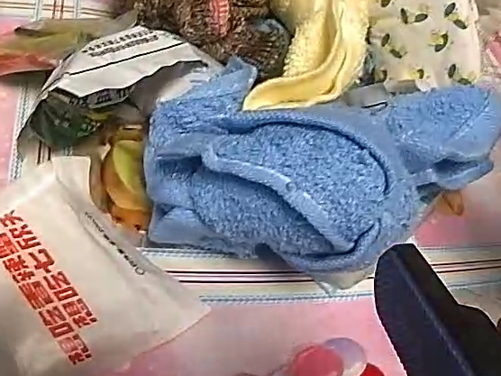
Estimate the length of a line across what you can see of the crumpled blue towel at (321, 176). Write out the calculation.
Physical size ≈ 5.7 cm
Opposite edges: (313, 277), (327, 103)
Apparent size = √((327 − 313)² + (277 − 103)²) = 175 px
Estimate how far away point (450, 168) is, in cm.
20.3
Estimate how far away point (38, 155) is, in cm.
20.9
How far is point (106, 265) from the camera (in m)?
0.18
